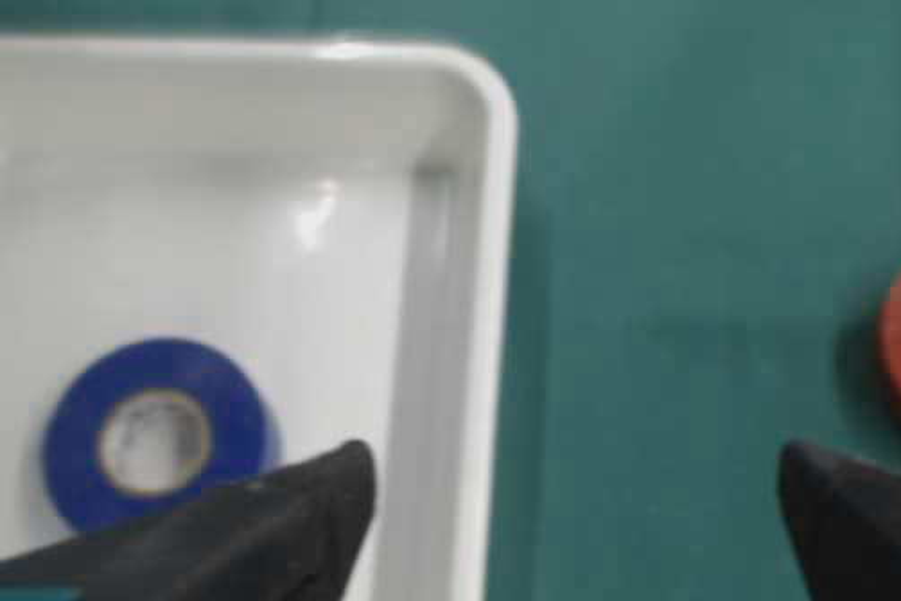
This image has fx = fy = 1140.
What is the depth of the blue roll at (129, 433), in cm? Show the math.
Actual size ≈ 7.3 cm
Endpoints: (43, 467), (252, 386)
Apparent size = √((252 - 43)² + (467 - 386)²) = 224 px
Depth = focal length × actual size / apparent size = 1140 × 7.3 / 224 = 37.2 cm
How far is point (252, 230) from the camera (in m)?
0.433
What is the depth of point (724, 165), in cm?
43.6
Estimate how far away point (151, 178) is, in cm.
44.1
